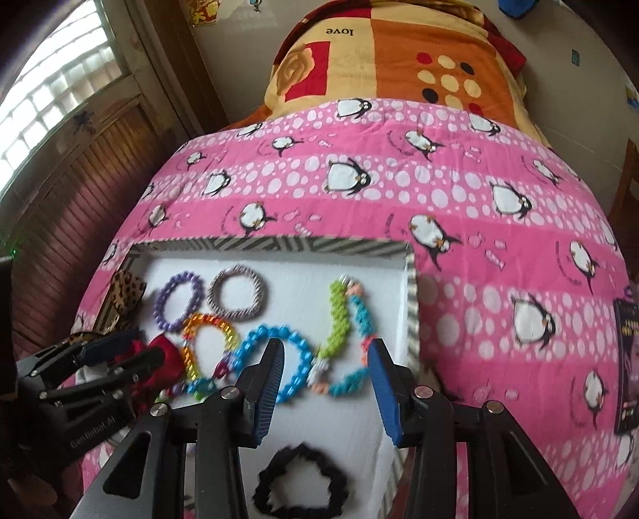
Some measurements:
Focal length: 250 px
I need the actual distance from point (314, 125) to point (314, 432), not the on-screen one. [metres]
Estimated: 0.373 m.

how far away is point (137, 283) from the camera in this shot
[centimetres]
The camera is 22.6 cm from point (137, 283).

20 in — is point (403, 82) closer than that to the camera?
yep

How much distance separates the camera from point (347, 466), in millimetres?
I'd estimate 132 mm.

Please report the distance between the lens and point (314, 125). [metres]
Somewhere near 0.310 m.

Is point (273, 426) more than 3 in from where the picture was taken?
yep

